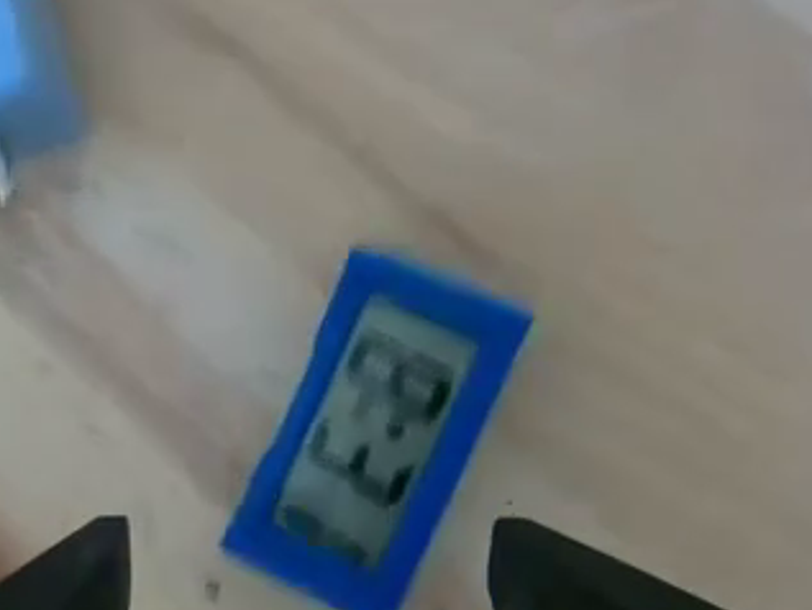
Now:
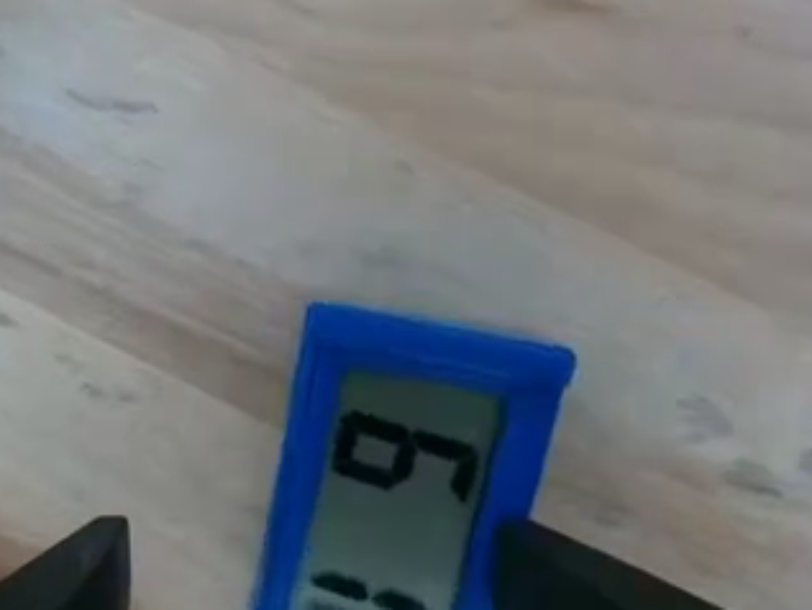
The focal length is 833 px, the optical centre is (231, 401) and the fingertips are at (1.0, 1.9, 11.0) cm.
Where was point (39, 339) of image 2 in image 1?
[66, 389]
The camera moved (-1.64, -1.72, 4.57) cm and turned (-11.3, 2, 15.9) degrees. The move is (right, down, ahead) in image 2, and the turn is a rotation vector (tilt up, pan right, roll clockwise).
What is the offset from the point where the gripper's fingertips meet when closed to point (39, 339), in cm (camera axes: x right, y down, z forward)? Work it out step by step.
Match in image 1: (66, 389)
Lens distortion: small
With the camera's turn undone = (66, 389) rotated by (11.3, -2, -15.9) degrees = (13, 275)
Disparity in y = 275 − 339 = -64 px
Pixels from centre = 275 − 401 = -126 px
Depth = (focal length × move down − pixels from centre × move ahead) / disparity = (833 × (-1.72) − (-126) × 4.57) / (-64) = (-1432.76 − (-575.82)) / (-64) = -856.94 / (-64) = 13.4 cm
Right of the camera = (x − centre x) × depth / focal length = (39 − 231) × 13.4 / 833 = -3.1 cm
Down from the camera = (y − centre y) × depth / focal length = (339 − 401) × 13.4 / 833 = -1.0 cm
Offset = (right, down, depth) − fingertips = (-3.1, -1.0, 13.4) − (1.0, 1.9, 11.0) = (-4.1, -2.9, 2.4) cm
Would closing now pinch that exact spot? no
